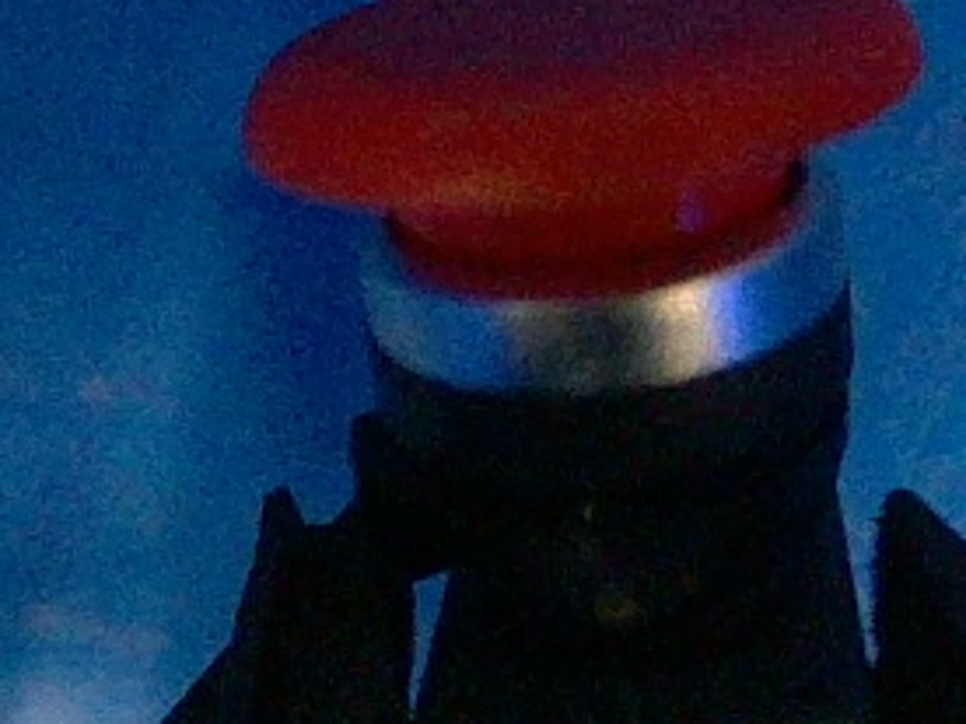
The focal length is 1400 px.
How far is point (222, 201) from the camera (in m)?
0.156
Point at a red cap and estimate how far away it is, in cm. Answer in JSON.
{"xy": [586, 117], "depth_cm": 7.6}
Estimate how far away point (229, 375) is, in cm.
15.5
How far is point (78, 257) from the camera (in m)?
0.154
